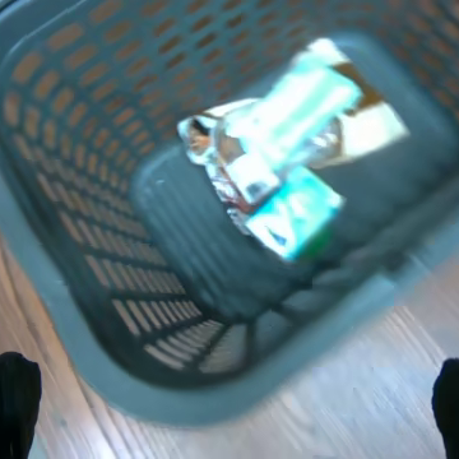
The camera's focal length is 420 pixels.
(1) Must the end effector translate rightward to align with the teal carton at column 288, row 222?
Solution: Yep
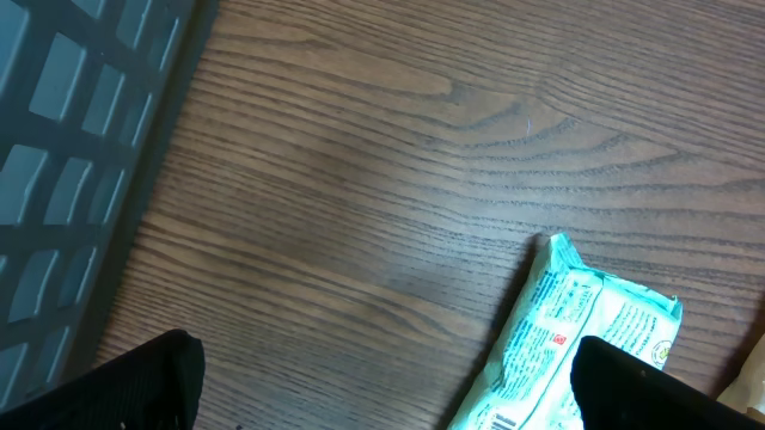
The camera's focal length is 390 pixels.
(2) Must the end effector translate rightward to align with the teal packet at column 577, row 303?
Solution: Yep
